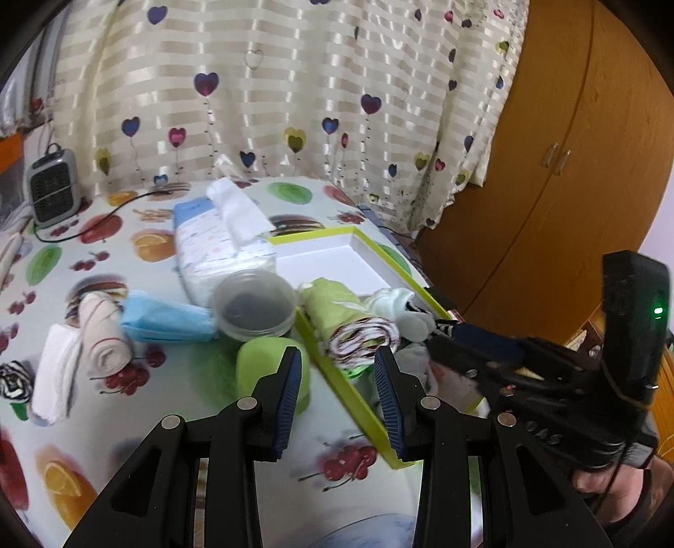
Need the farther of the surface at (267,164) and the surface at (152,314) from the camera.
The surface at (267,164).
Find which of the surface at (167,240) and the surface at (187,141) lies farther from the camera.
The surface at (187,141).
Give the depth of the surface at (161,353) relative to the camera. Measure in cm.
19.3cm.
What's the range from the camera to the surface at (129,286), in cm?
22.9cm.
Report the point-to-point distance between the surface at (167,240) and the surface at (452,443). Measure in cm.
37.8cm.
Looking at this photo, what's the depth of the surface at (452,443), in cm?
5.6cm.
Please estimate how far the surface at (152,314) lies from the surface at (161,353). Measure in cm.
4.6cm.
